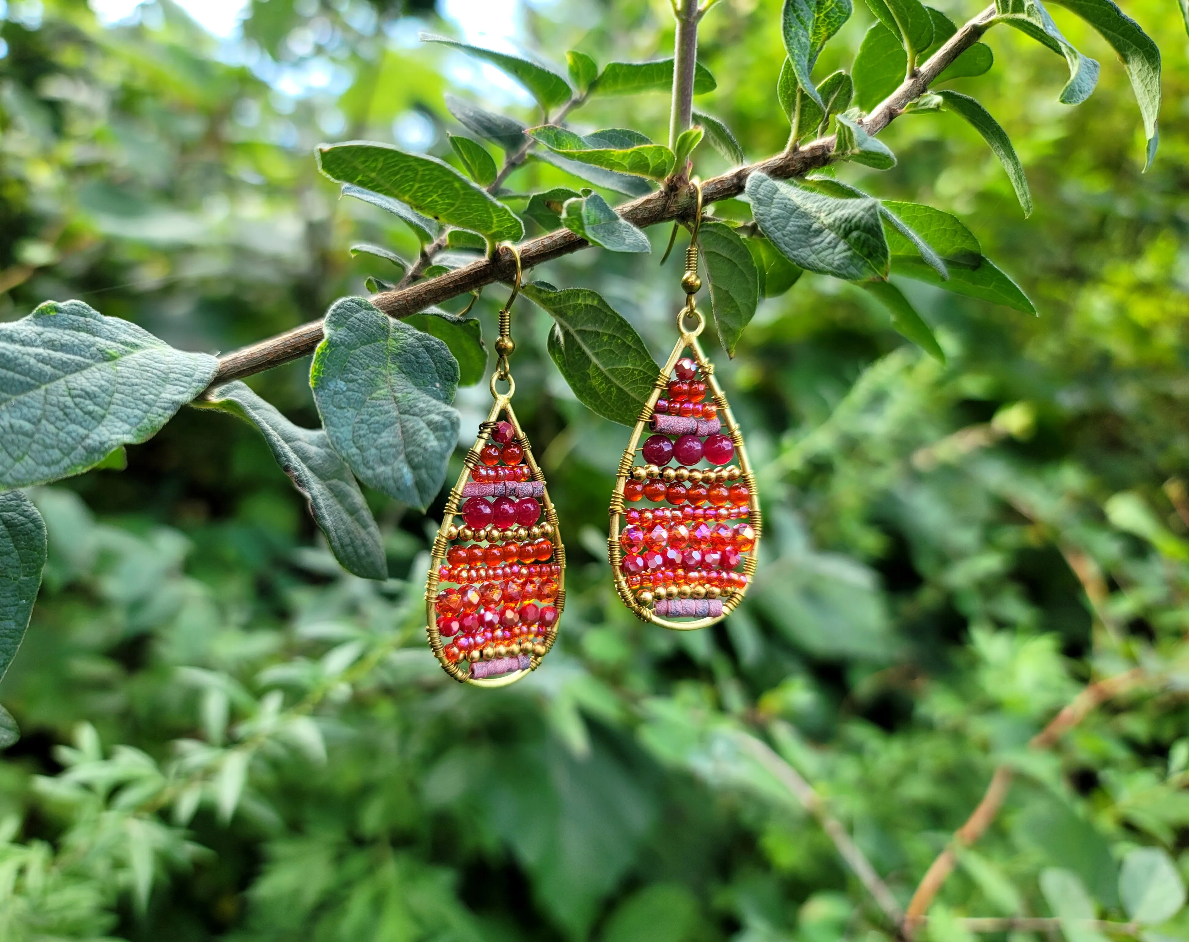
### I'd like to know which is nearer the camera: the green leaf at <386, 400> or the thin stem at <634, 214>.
The green leaf

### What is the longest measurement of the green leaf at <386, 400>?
About 1.1 in

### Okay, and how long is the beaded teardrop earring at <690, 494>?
About 3.0 in

